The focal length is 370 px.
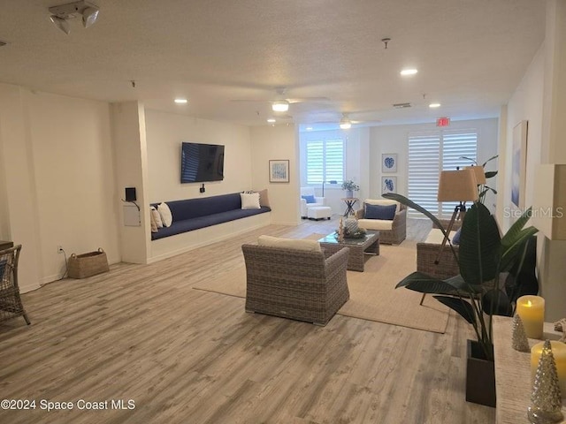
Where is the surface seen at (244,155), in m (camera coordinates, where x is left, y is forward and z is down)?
(1.00, 9.61, -1.49)

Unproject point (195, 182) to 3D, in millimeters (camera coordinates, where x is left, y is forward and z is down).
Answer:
(1893, 7922, -637)

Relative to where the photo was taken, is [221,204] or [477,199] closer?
[477,199]

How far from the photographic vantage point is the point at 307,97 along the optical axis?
18.6 ft

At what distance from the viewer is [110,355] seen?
3.15m

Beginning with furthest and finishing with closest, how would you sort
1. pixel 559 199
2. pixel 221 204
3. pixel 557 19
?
pixel 221 204, pixel 557 19, pixel 559 199

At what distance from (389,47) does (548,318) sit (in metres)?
2.49

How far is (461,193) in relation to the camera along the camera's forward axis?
9.17 feet

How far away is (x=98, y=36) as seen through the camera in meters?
2.96

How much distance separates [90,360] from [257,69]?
10.5 feet

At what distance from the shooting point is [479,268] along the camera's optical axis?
221 centimetres

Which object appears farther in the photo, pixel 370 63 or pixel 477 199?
pixel 370 63

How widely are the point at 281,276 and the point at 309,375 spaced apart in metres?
1.09

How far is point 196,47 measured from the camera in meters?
3.22

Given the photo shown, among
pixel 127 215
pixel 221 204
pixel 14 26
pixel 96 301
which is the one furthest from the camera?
pixel 221 204

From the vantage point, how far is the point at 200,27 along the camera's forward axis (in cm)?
279

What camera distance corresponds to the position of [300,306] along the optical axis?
12.2ft

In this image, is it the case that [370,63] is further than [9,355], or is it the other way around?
[370,63]

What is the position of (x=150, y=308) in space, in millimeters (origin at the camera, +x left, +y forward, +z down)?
(1495, 4164, 1095)

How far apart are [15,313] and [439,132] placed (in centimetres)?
972

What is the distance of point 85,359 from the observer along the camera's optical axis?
3.08m

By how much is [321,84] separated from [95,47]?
2.65 meters

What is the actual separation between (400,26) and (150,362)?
3.33m
